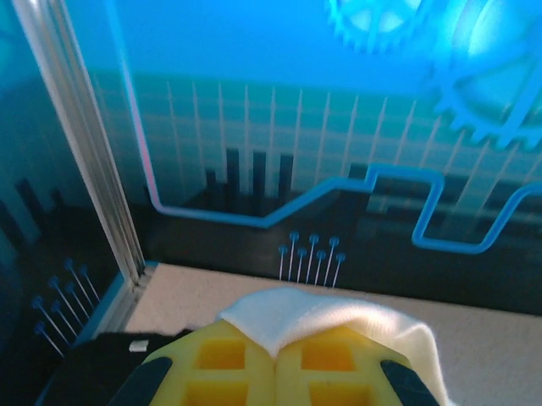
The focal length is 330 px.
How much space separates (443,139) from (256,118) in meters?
0.263

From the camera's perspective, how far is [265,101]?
457 millimetres

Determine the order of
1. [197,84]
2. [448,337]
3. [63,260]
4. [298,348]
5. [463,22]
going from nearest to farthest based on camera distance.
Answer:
1. [298,348]
2. [463,22]
3. [197,84]
4. [63,260]
5. [448,337]

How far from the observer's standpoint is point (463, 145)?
1.491ft

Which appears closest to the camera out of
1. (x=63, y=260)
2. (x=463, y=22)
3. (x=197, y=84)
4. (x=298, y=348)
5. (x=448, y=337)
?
(x=298, y=348)

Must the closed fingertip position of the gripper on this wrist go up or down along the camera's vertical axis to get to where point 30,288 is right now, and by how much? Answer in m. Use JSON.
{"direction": "down", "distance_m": 0.086}

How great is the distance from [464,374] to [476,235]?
233 millimetres

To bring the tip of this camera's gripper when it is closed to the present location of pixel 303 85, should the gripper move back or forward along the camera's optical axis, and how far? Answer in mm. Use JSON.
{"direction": "forward", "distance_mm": 342}

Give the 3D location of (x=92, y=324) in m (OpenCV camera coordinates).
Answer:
(-0.329, 0.225, 0.602)

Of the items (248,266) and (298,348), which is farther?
(248,266)

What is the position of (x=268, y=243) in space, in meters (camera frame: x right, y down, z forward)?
(-0.004, 0.077, 0.626)

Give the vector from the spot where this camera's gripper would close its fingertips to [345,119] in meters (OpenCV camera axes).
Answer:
(0.103, -0.149, 0.364)

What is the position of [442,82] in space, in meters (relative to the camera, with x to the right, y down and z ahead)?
(0.214, -0.150, 0.408)

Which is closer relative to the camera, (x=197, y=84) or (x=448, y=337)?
(x=197, y=84)

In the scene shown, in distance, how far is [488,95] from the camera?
0.409m

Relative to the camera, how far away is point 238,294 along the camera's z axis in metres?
0.648

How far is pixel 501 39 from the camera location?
371 mm

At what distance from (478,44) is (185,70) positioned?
1.187 ft

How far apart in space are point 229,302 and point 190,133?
1.077ft

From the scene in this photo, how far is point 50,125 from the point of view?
1.492ft

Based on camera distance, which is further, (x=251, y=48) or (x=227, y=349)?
(x=251, y=48)

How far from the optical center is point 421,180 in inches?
19.57

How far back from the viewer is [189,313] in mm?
612

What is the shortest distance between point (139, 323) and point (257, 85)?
18.15 inches

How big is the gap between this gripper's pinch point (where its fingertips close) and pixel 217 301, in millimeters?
573

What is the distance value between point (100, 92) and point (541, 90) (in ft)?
1.929

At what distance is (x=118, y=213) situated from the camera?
61.6 centimetres
